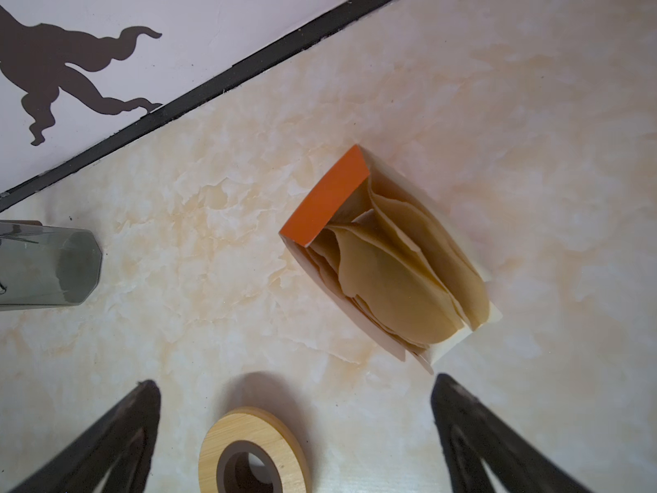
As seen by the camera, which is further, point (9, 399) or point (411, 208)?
point (9, 399)

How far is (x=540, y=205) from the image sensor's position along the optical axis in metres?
0.208

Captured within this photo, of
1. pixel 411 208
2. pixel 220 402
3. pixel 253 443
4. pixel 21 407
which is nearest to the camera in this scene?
pixel 411 208

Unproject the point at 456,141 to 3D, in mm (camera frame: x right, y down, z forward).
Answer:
(96, -76, 223)

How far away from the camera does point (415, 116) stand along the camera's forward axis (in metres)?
0.231

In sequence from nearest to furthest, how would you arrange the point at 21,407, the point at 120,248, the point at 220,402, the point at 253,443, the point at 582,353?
1. the point at 582,353
2. the point at 253,443
3. the point at 220,402
4. the point at 120,248
5. the point at 21,407

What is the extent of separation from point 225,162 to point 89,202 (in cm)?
21.4

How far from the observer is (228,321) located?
0.264 meters

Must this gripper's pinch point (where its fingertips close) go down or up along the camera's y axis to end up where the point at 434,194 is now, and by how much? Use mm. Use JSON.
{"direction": "up", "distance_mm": 84}

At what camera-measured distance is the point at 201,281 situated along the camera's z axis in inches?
10.79

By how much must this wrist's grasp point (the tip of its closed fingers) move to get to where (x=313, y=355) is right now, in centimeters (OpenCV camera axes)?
(-0.1, 4.1, 14.6)

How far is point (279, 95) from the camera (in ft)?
0.862

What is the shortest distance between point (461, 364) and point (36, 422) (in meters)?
0.509

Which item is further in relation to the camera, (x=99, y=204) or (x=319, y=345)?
(x=99, y=204)

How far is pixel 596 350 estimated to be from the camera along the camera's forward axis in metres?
0.198

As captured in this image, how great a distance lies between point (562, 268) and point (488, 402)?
9.8cm

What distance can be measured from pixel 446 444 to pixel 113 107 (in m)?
0.435

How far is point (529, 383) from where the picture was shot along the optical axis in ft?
0.674

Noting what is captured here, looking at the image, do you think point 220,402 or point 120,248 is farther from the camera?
point 120,248

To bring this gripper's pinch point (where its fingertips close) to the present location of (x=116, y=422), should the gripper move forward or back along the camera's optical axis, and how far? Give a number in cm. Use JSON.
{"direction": "back", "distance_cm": 2.6}

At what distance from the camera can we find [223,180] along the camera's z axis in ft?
0.899

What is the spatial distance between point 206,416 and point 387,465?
168 millimetres

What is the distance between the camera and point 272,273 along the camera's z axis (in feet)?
0.837

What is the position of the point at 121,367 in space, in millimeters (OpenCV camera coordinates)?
(-239, 130, 296)

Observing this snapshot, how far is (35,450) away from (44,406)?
53 mm

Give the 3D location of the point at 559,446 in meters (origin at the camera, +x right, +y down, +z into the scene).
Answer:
(0.144, 0.118, 0.201)

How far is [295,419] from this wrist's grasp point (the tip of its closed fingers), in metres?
0.175
